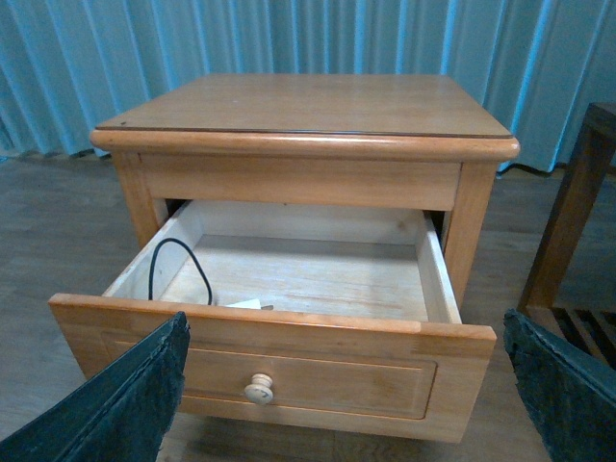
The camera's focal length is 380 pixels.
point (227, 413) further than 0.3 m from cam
Yes
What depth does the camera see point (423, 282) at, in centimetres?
48.6 cm
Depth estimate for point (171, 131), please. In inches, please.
17.1 in
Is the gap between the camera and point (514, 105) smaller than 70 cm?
No
